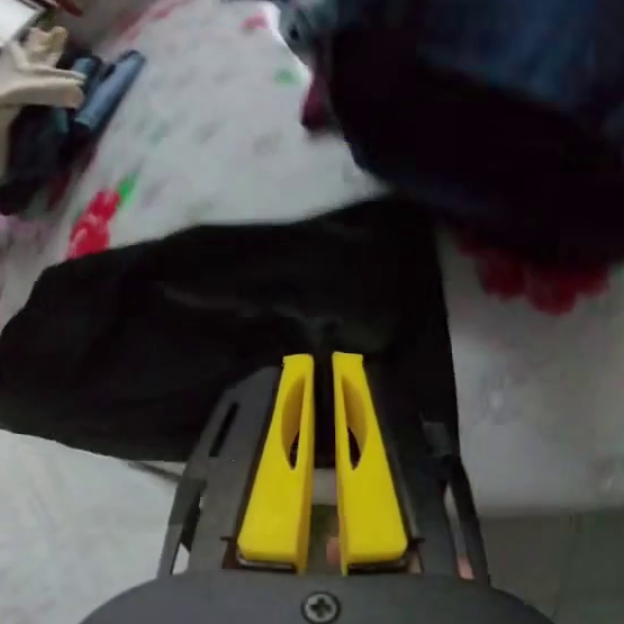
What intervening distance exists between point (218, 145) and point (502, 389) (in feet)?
1.285

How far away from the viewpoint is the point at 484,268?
21.4cm

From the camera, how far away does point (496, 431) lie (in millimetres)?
180

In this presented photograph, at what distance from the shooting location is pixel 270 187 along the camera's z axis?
30.6cm

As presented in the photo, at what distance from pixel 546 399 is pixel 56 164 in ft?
3.315

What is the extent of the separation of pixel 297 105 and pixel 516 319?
0.313 metres

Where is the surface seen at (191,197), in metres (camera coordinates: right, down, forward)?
(-0.140, -0.139, 0.352)

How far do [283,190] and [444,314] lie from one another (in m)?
0.188

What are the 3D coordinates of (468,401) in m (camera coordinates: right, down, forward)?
(0.107, 0.058, 0.193)

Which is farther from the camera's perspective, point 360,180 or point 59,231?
point 59,231

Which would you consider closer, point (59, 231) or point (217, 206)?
point (217, 206)

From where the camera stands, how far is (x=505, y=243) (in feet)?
0.668

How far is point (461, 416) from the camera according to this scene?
0.192m

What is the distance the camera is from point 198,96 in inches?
16.59

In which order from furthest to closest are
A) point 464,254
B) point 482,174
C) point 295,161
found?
point 295,161 > point 464,254 > point 482,174

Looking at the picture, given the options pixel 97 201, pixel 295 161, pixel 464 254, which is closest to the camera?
pixel 464 254

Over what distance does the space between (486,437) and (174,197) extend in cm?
41.1

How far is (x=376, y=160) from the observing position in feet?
0.622

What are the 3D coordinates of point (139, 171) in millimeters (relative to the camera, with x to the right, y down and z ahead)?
(-260, -225, 428)

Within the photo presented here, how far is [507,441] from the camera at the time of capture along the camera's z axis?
17.6 cm

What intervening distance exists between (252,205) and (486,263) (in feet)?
0.725

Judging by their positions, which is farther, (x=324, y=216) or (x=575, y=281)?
(x=324, y=216)

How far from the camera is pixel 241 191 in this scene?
0.321 m
